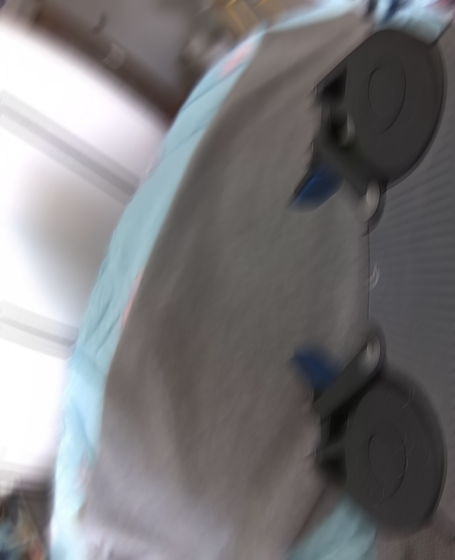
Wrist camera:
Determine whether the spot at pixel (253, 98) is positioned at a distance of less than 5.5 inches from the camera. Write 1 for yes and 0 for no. 0
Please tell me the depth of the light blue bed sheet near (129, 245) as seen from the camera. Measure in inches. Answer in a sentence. The depth of the light blue bed sheet near (129, 245) is 16.6 inches.
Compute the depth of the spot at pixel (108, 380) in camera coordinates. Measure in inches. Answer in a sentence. The z-distance from the camera to the spot at pixel (108, 380) is 9.8 inches.
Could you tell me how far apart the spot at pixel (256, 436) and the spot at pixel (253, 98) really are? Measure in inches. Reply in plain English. Straight-line distance, the spot at pixel (256, 436) to the spot at pixel (253, 98): 15.6 inches.
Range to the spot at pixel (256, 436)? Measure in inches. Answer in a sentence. Relative to the camera, the spot at pixel (256, 436) sits at a depth of 6.1 inches.
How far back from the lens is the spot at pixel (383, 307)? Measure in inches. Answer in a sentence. The range from the camera to the spot at pixel (383, 307) is 2.2 inches.
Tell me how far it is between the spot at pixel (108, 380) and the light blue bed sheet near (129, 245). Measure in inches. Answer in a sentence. A straight line from the spot at pixel (108, 380) to the light blue bed sheet near (129, 245) would be 9.7 inches long.
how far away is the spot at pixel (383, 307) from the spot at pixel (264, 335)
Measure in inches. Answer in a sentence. The distance from the spot at pixel (264, 335) to the spot at pixel (383, 307) is 5.6 inches.
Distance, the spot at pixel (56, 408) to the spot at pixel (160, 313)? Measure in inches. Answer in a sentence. From the spot at pixel (56, 408) to the spot at pixel (160, 313) it is 47.2 inches.
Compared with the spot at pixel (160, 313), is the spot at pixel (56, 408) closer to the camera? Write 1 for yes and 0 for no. 0
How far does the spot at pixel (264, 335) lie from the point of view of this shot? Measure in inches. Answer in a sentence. The distance between the lens and the spot at pixel (264, 335) is 7.6 inches.
